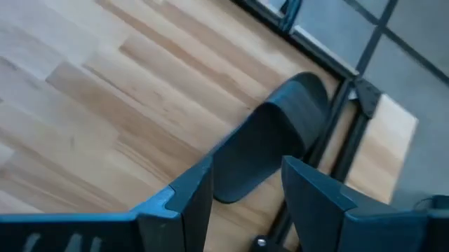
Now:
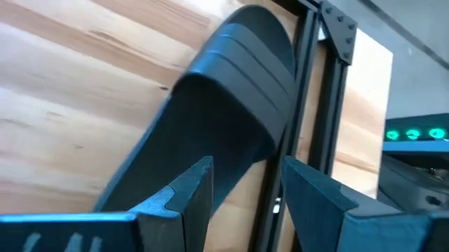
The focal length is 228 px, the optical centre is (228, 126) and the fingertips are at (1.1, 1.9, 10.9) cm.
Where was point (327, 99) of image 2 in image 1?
[349, 137]
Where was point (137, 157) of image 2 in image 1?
[227, 142]
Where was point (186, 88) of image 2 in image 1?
[263, 110]
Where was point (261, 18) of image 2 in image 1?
[311, 80]
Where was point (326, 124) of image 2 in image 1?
[345, 153]
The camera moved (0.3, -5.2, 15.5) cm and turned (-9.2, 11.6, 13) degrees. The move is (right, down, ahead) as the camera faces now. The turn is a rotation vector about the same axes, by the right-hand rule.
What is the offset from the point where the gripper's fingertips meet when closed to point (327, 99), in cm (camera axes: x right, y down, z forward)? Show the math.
Match in image 1: (349, 137)
Lens distortion: small
Without the rotation = (349, 137) rotated by (9.2, -11.6, -13) degrees = (292, 80)
Disparity in x = 292 - 327 = -35 px
Pixels from centre = 292 - 228 = 64 px
Depth = (focal length × move right - pixels from centre × move ahead) / disparity = (228 × 0.3 - 64 × 15.5) / (-35) = (68.4 - 992) / (-35) = -923.6 / (-35) = 26.4 cm
Right of the camera = (x - centre x) × depth / focal length = (327 - 228) × 26.4 / 228 = 11.5 cm
Down from the camera = (y - centre y) × depth / focal length = (99 - 126) × 26.4 / 228 = -3.1 cm
From the fingertips = (right, down, depth) - fingertips = (11.5, -3.1, 26.4) - (1.1, 1.9, 10.9) = (10.4, -5.0, 15.5) cm
Is that point where the fingertips would close? no
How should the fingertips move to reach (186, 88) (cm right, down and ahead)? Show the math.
Match in image 1: (263, 110)
Lens distortion: small
Without the rotation = (263, 110) rotated by (9.2, -11.6, -13) degrees = (208, 71)
Disparity in x = 208 - 186 = 22 px
Pixels from centre = 208 - 228 = -20 px
Depth = (focal length × move right - pixels from centre × move ahead) / disparity = (228 × 0.3 - (-20) × 15.5) / 22 = (68.4 - (-310)) / 22 = 378.4 / 22 = 17.2 cm
Right of the camera = (x - centre x) × depth / focal length = (186 - 228) × 17.2 / 228 = -3.2 cm
Down from the camera = (y - centre y) × depth / focal length = (88 - 126) × 17.2 / 228 = -2.9 cm
From the fingertips = (right, down, depth) - fingertips = (-3.2, -2.9, 17.2) - (1.1, 1.9, 10.9) = (-4.3, -4.8, 6.3) cm
Is that point where the fingertips would close? no
